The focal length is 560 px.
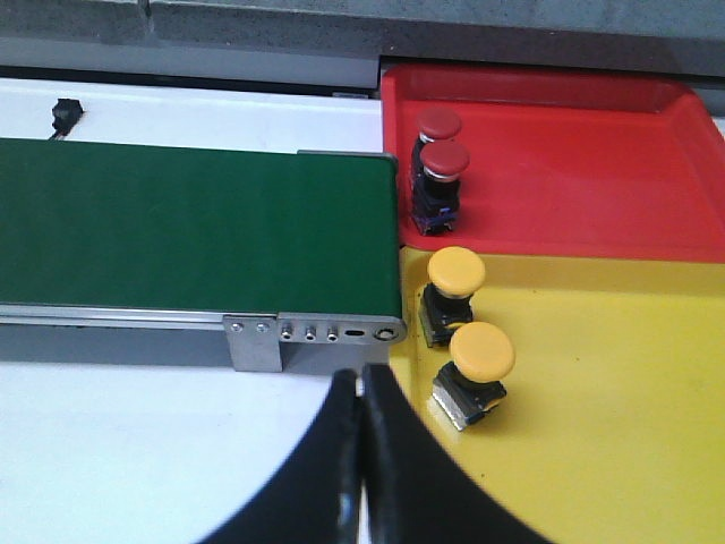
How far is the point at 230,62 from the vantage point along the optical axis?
577mm

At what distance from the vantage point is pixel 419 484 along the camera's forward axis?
0.072 m

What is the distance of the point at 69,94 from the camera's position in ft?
1.892

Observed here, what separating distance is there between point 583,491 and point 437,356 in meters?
0.122

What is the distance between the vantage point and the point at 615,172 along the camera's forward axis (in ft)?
1.749

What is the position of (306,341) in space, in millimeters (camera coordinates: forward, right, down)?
(352, -33, 52)

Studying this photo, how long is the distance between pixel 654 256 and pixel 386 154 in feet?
0.715

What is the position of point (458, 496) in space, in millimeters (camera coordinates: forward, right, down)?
(69, 12, 29)

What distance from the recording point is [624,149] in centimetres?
55.6

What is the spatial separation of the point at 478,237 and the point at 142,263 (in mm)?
266

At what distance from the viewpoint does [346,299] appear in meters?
0.348

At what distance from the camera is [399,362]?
36.9 cm

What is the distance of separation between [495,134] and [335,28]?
186 mm

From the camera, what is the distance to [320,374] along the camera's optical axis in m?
0.393

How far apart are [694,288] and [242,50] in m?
0.458

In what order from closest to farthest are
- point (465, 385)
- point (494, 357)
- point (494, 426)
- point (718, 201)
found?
point (494, 357), point (465, 385), point (494, 426), point (718, 201)

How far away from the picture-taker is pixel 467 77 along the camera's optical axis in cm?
57.0

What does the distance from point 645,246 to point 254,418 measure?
320 millimetres

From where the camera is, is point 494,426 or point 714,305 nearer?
point 494,426

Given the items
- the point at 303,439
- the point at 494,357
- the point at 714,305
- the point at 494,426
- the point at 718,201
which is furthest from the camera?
the point at 718,201

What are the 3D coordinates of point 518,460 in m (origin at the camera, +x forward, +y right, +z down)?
(0.356, 0.101, 0.128)

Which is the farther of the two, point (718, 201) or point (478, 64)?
point (478, 64)

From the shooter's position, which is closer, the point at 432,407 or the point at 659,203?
the point at 432,407
